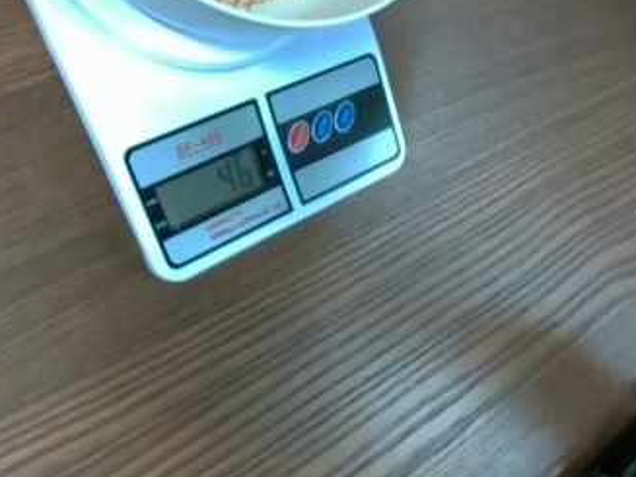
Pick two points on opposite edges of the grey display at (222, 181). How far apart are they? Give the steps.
Actual size ≈ 4.9 cm
Edges: (164, 209), (260, 165)
Size in pixels = √((260 - 164)² + (209 - 165)²) = 106 px
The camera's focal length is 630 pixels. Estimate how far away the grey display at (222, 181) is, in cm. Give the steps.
Depth = focal length · actual size / size in pixels = 630 · 4.9 / 106 = 29.1 cm
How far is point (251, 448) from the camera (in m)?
0.313
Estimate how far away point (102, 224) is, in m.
0.275
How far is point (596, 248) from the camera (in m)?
0.436
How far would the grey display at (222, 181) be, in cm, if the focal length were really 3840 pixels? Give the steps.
Depth = focal length · actual size / size in pixels = 3840 · 4.9 / 106 = 177.5 cm
